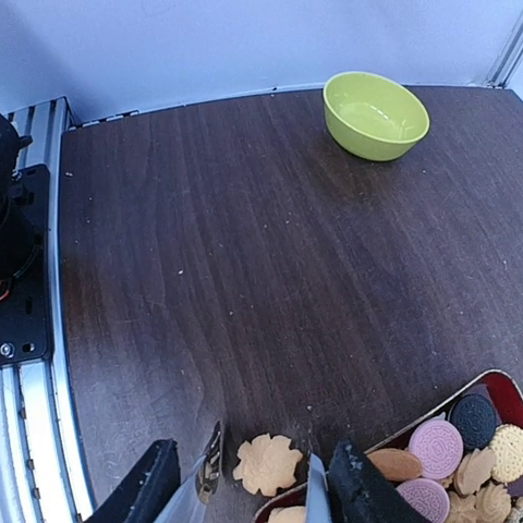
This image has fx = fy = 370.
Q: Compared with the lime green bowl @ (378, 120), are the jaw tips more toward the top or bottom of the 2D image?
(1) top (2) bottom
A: 2
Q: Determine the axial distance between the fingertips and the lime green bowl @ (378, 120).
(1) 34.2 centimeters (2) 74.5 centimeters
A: 1
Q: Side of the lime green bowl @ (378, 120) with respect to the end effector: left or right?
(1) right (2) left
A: 1
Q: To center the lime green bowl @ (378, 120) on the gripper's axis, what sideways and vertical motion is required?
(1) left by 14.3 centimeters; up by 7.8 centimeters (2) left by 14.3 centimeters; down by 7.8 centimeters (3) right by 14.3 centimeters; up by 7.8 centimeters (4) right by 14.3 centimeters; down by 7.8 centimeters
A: 3
